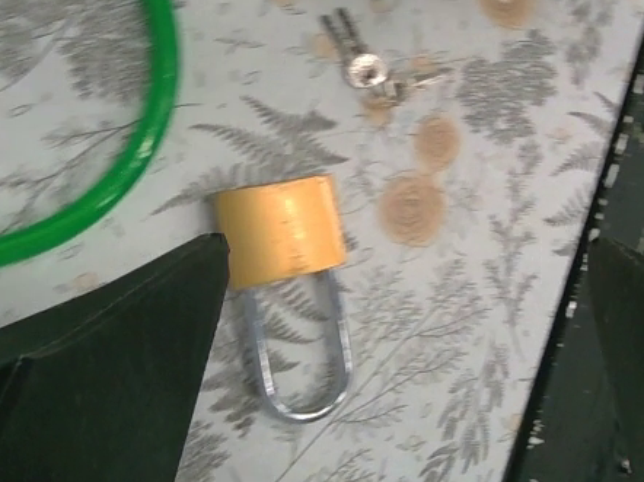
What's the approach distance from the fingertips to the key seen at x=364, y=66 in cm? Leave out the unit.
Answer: 17
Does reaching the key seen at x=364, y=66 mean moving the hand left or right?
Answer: left
